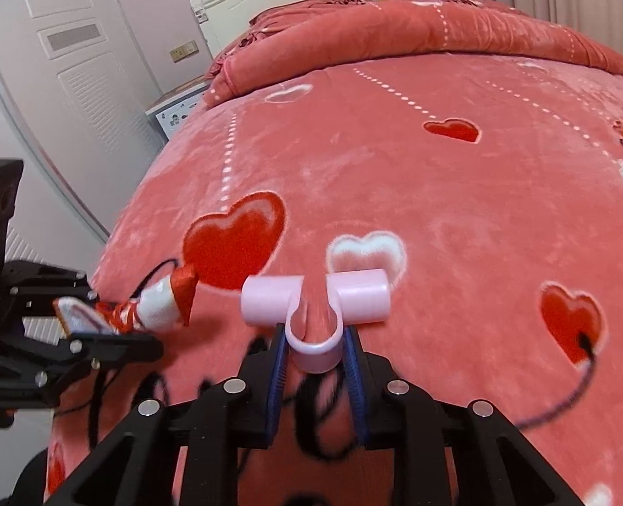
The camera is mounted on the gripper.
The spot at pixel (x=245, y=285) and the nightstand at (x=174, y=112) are 149.7 centimetres apart.
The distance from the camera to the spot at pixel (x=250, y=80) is 48.1 centimetres.
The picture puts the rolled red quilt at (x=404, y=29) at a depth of 42.7 centimetres.
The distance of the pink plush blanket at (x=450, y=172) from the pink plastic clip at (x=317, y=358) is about 17.2 centimetres.
